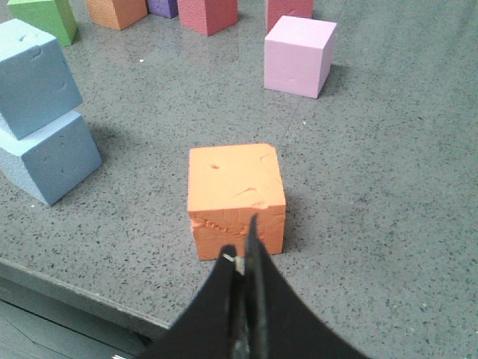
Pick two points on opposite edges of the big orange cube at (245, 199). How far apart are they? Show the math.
True span: about 6.2 cm
Edges: (187, 204), (284, 197)
Span in pixels = sqrt((284 - 187)^2 + (204 - 197)^2) = 97 px
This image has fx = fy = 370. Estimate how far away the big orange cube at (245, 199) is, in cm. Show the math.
Depth = focal length * true span / span in pixels = 370 * 6.2 / 97 = 23.6 cm
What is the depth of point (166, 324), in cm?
24.2
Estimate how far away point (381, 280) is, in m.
0.258
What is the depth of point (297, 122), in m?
0.381
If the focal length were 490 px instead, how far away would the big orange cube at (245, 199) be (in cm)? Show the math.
Depth = focal length * true span / span in pixels = 490 * 6.2 / 97 = 31.3 cm
